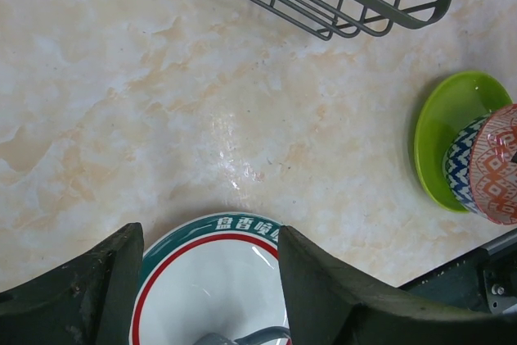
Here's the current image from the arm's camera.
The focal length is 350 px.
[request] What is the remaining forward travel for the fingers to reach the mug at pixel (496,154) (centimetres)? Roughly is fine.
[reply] Roughly 16 centimetres.
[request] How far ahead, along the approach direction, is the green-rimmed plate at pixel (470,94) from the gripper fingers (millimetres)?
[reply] That'd be 245 millimetres.
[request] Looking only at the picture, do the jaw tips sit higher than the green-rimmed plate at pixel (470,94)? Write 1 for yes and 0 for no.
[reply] 0.
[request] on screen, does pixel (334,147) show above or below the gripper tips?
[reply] Pixel (334,147) appears above the gripper tips in the image.
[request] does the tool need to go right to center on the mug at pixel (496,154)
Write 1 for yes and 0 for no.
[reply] 1
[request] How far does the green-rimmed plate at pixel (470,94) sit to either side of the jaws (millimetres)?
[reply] Maybe 287 millimetres to the right.
